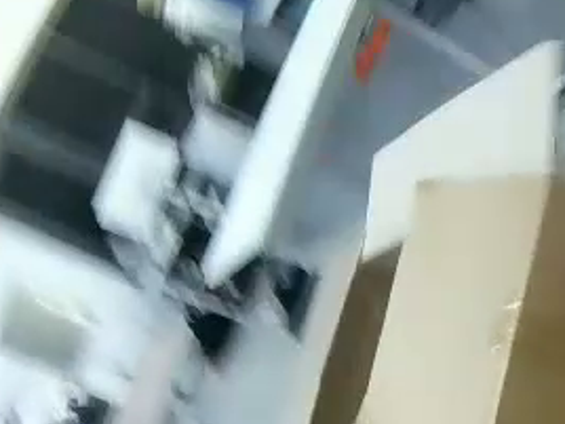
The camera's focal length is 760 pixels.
The range from the camera to the box located at 481,347 is 0.5 m.
Along the camera's viewing axis, the surface at 270,142 is 2.3 m out.
Relative to the surface at 277,161, the surface at 5,178 is further back by 3.0 m.
